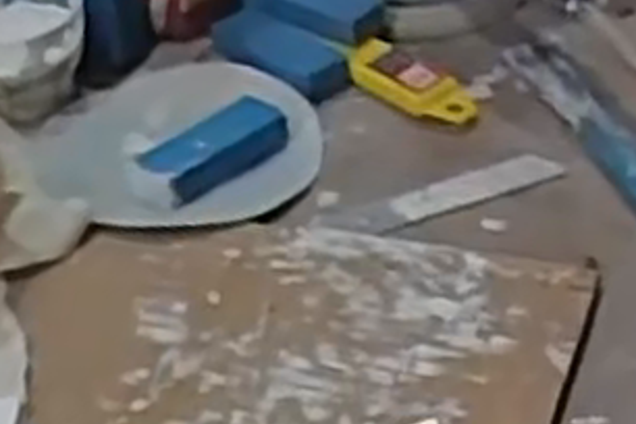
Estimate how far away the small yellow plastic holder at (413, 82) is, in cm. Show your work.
Opposite edges: (348, 51), (476, 118)
Physical span ≈ 6.3 cm
Span in pixels = √((476 − 348)² + (118 − 51)²) = 144 px
Focal length ≈ 1540 px
Depth = focal length × physical span / span in pixels = 1540 × 6.3 / 144 = 67.4 cm
